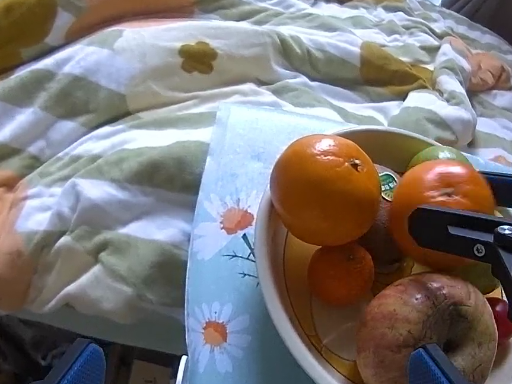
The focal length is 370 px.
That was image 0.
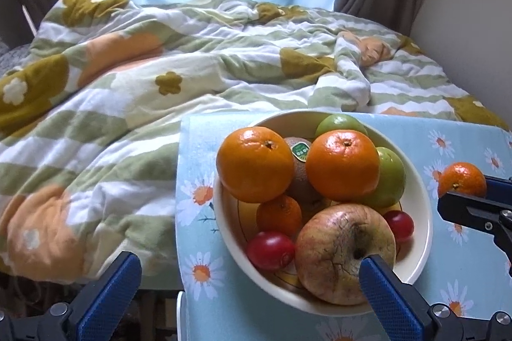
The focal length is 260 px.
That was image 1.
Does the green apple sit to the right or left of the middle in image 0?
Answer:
Right
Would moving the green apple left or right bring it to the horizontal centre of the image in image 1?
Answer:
Left
